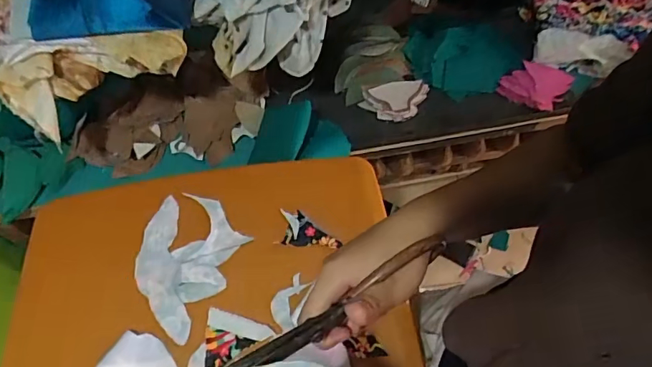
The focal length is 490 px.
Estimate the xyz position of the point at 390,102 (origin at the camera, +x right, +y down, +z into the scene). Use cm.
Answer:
(10.5, -13.0, 79.7)

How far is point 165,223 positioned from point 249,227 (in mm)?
113

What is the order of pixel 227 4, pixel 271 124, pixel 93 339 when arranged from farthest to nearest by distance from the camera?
pixel 271 124, pixel 93 339, pixel 227 4

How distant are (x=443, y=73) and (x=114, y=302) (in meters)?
0.61

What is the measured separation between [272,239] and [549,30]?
21.28 inches

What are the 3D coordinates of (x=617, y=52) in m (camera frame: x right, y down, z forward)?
(0.463, -0.208, 0.783)

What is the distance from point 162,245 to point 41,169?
322 mm

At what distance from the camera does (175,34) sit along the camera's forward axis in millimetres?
580

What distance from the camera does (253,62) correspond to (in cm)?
62.2

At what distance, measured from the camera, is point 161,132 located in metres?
0.84

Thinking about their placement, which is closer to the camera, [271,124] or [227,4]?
[227,4]

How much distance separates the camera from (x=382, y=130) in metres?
0.80

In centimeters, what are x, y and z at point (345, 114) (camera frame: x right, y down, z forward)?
(3.3, -11.6, 82.6)

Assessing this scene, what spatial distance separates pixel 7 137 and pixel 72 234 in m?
0.30

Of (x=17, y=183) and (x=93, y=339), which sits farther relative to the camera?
(x=17, y=183)

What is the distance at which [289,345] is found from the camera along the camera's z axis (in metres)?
0.31

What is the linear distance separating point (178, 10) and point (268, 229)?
283 mm

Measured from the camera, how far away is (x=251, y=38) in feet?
1.99

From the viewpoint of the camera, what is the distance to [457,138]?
2.718ft

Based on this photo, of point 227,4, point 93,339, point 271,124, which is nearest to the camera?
point 227,4

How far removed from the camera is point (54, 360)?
0.61m

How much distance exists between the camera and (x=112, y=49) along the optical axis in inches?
22.60
